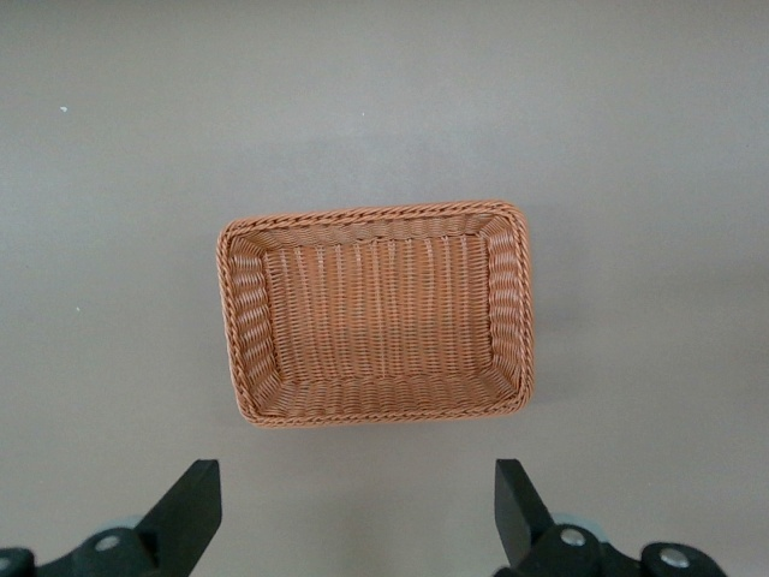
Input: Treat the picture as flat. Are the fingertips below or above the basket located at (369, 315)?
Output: The fingertips appear below the basket located at (369, 315) in the picture.
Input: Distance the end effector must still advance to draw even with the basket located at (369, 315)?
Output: 416 millimeters or so.
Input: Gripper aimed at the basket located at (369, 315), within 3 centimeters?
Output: yes
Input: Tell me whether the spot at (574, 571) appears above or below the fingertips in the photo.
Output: The spot at (574, 571) appears below the fingertips in the photo.
